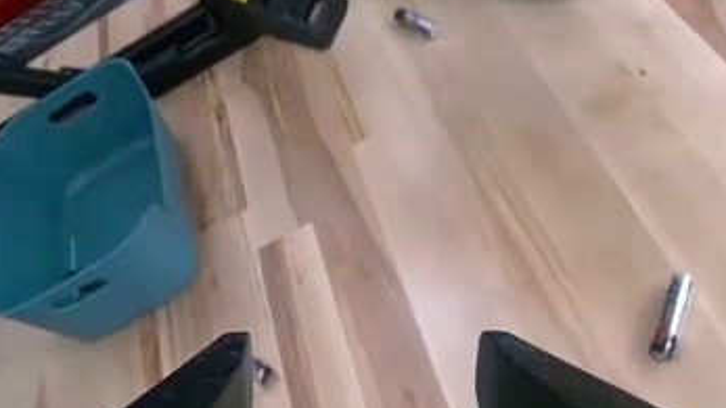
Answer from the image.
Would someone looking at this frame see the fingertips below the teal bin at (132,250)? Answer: Yes.
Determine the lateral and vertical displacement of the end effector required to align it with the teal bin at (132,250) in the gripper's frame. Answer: Move the gripper 123 millimeters to the left and 99 millimeters down.
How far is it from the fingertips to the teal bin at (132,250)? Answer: About 346 millimeters straight-line.
